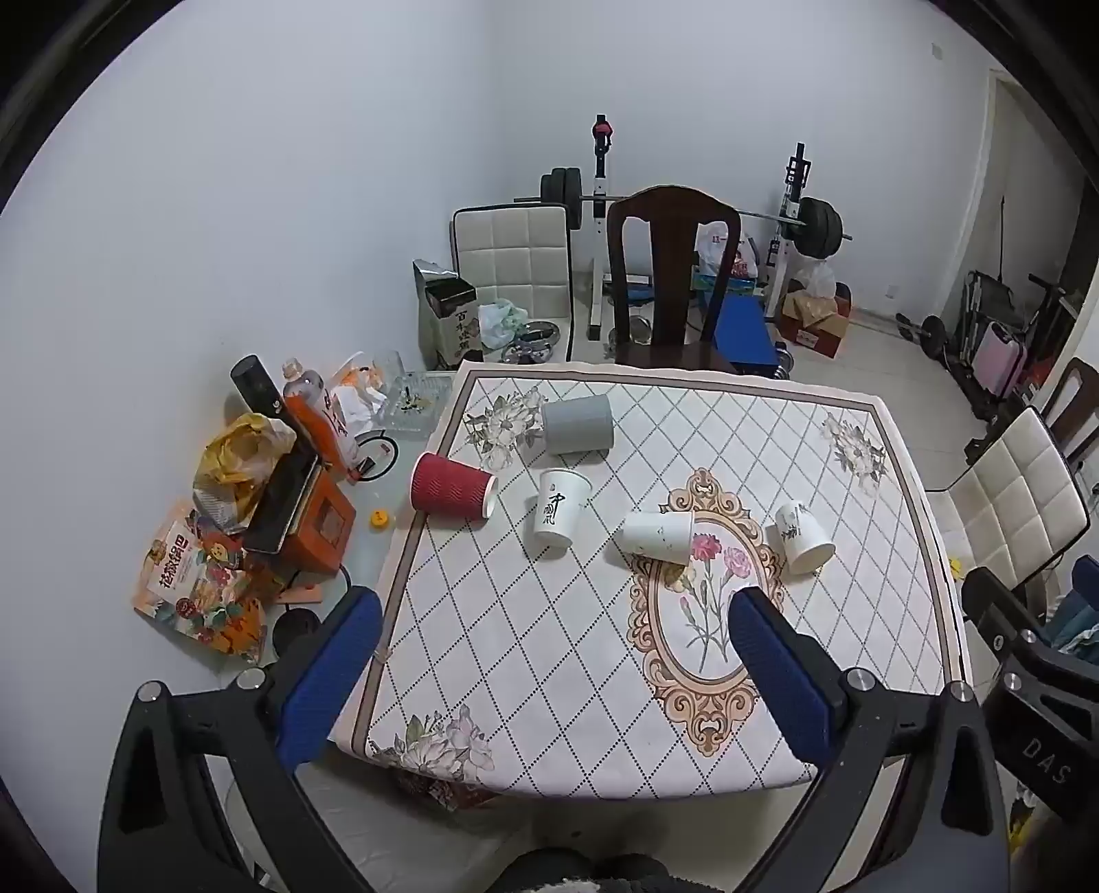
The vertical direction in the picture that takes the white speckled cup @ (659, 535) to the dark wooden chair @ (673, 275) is up.
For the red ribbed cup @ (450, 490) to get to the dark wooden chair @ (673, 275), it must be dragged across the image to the right.
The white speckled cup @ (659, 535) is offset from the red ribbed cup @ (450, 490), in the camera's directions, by 26.8 cm to the right, 5.2 cm down and 5.5 cm back.
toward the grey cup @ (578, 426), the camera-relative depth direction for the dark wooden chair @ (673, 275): closer
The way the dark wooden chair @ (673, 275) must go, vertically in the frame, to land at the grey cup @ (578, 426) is down.
